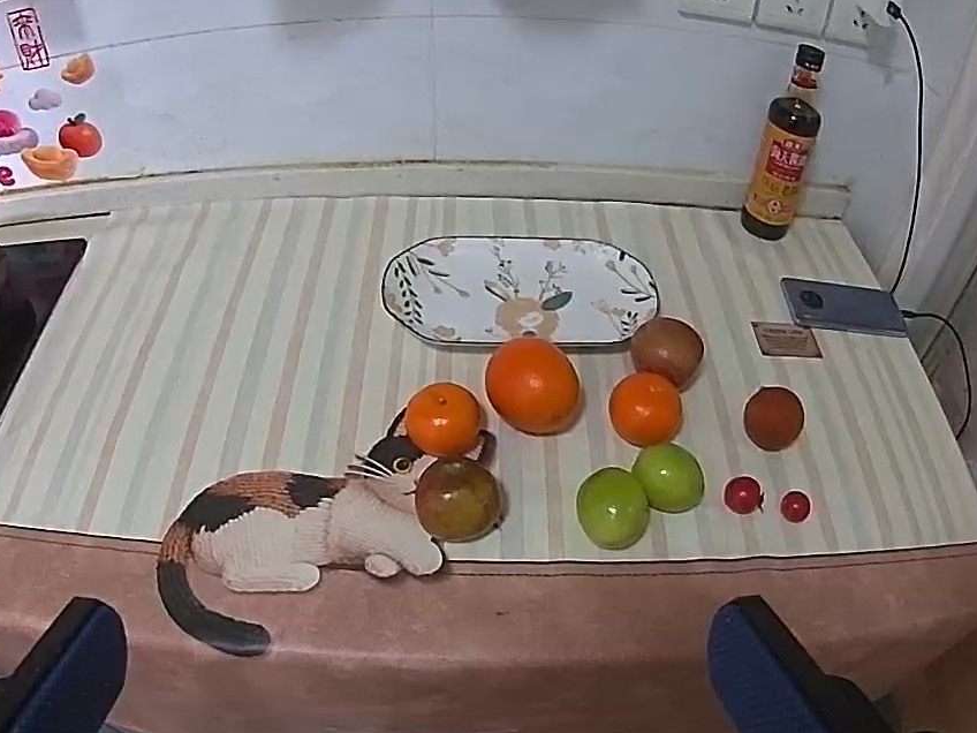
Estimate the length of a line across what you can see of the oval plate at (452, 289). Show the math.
True span ~ 28.3 cm
Edge pixels: (381, 289), (657, 292)
Span in pixels = sqrt((657 - 381)**2 + (292 - 289)**2) = 276 px
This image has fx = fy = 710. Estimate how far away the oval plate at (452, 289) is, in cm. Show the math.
Distance = focal length * true span / span in pixels = 710 * 28.3 / 276 = 72.8 cm
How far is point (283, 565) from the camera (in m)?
0.544
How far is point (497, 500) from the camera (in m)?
0.534
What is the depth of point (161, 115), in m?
0.773
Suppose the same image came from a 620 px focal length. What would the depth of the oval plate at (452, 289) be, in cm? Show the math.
Distance = focal length * true span / span in pixels = 620 * 28.3 / 276 = 63.6 cm
